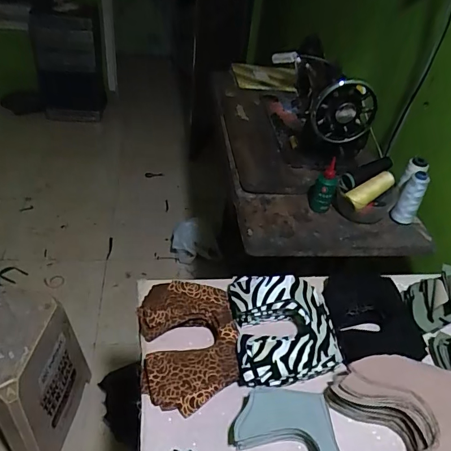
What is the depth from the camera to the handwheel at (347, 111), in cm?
88.3
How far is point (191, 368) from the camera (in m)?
0.571
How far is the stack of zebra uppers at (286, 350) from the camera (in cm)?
59.9
